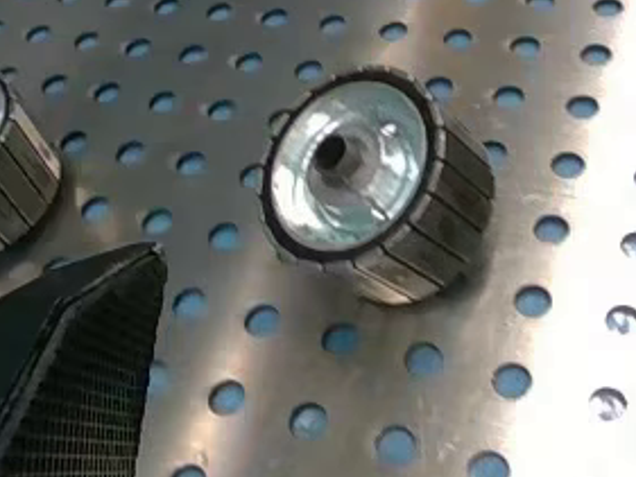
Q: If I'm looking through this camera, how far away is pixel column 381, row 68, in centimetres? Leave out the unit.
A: 17.3
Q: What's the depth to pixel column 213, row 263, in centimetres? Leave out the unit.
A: 19.3
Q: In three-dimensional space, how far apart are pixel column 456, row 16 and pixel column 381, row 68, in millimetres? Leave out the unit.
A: 53
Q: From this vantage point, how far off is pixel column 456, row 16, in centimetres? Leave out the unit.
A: 21.5
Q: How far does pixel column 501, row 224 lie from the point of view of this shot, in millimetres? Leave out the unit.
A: 181
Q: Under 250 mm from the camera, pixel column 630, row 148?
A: Yes
